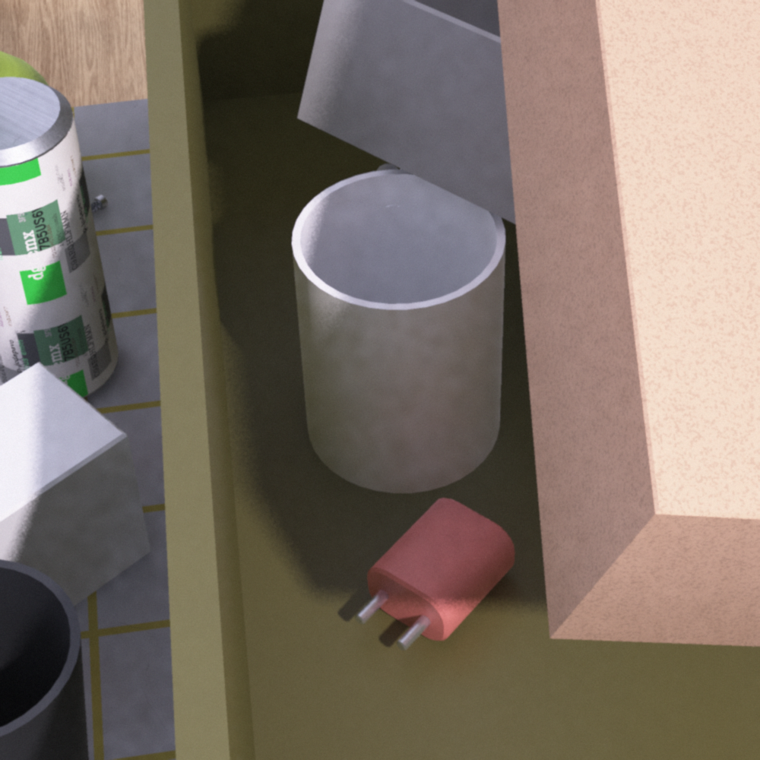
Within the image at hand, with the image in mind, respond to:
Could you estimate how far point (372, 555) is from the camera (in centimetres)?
65.9

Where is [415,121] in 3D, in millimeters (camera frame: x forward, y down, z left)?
(647, -96, -13)

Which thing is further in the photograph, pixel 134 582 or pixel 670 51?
pixel 134 582

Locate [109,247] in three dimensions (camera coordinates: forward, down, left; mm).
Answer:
(793, -60, 123)

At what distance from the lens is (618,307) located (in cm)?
42.6

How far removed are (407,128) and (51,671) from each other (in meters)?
0.237

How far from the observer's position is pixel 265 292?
2.506 feet

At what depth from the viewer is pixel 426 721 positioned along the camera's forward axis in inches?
23.91

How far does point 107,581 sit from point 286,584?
2.68 inches

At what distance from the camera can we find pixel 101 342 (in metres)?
0.712

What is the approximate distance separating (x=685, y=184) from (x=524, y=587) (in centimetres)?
24.7

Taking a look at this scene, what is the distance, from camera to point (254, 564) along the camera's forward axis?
2.160 ft

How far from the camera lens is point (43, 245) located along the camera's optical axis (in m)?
0.659

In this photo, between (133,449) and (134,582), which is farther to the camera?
(133,449)

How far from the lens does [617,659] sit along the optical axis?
623 mm

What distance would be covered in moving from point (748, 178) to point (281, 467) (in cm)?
29.7

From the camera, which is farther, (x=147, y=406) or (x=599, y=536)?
(x=147, y=406)
